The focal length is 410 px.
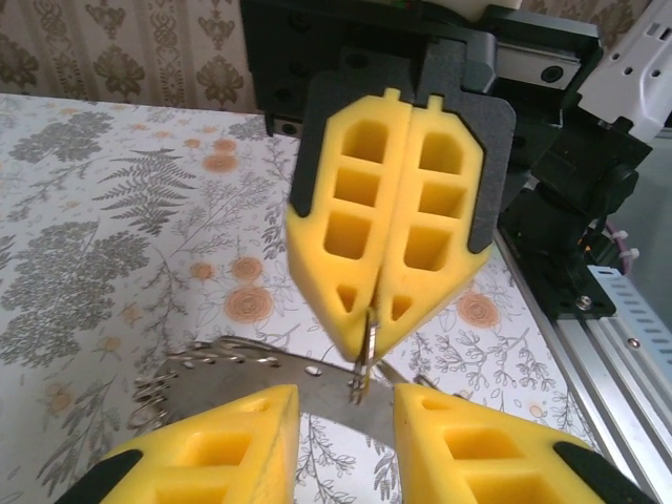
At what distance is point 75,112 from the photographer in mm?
527

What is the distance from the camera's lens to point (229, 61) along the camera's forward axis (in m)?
0.58

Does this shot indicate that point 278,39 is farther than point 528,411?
No

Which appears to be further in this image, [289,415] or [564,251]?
[564,251]

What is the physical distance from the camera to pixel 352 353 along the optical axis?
96mm

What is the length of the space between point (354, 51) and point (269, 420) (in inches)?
3.61

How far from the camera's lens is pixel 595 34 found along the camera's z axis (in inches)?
4.58

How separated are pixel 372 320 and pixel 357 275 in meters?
0.01

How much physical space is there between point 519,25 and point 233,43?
1.791ft

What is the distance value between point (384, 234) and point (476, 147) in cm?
3.2

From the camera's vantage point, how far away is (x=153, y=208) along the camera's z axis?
413mm

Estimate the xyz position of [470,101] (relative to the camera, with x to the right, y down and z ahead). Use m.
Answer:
(0.033, -0.038, 0.102)

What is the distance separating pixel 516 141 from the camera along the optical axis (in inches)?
5.43

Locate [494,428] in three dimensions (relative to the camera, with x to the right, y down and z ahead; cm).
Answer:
(2.7, 3.0, 7.0)

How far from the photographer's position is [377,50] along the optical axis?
0.362 ft

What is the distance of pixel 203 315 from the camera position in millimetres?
327

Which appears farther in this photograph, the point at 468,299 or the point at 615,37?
the point at 615,37

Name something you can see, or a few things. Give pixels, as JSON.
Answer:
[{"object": "keyring", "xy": [370, 344]}]
